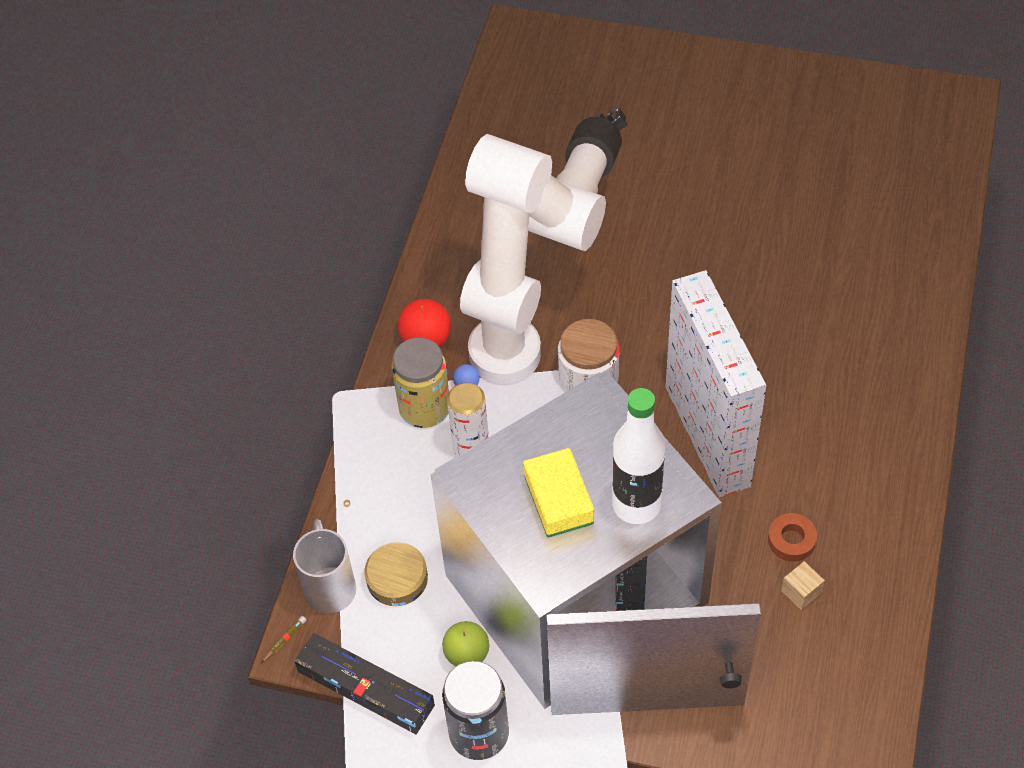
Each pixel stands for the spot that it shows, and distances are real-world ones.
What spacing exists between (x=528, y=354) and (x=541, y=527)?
0.486m

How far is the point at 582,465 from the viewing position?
213.4cm

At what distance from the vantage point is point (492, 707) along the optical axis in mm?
2094

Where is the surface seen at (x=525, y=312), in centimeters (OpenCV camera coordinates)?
(1.9, -10.2, 242.4)

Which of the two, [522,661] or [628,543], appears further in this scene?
[522,661]

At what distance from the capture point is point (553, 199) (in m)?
2.319

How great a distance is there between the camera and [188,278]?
3564mm

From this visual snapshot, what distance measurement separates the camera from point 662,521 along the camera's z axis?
2085 mm

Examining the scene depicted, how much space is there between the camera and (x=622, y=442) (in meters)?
1.966

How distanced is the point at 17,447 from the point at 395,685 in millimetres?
1407

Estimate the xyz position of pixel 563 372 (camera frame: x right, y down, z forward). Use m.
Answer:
(0.075, -0.017, 2.480)

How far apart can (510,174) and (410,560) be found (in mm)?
543

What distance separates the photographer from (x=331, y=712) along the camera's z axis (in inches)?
118.43

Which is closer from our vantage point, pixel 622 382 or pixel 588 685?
pixel 588 685

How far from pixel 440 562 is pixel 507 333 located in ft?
1.137

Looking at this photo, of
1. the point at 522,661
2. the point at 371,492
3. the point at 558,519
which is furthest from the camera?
the point at 371,492

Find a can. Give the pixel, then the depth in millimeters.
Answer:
[467, 416], 2356 millimeters

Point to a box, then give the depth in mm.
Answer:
(713, 383), 2263 mm

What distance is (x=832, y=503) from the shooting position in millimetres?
2403
